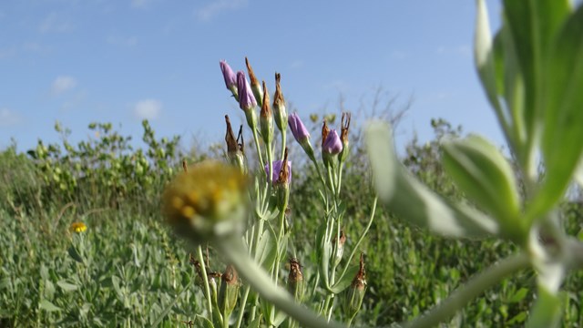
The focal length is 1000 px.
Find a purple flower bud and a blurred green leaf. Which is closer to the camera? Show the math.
Purple flower bud: pixel (245, 93), depth: about 55.3 cm
Blurred green leaf: pixel (485, 180), depth: about 20.8 cm
Compare the depths: 20.8 < 55.3
Closer: blurred green leaf
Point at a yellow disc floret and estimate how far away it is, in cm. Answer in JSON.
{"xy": [206, 199], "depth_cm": 20.3}
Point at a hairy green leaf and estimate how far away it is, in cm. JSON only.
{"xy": [418, 194], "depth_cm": 20.3}
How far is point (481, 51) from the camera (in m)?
0.211
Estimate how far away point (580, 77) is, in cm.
19.7
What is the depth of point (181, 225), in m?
0.204
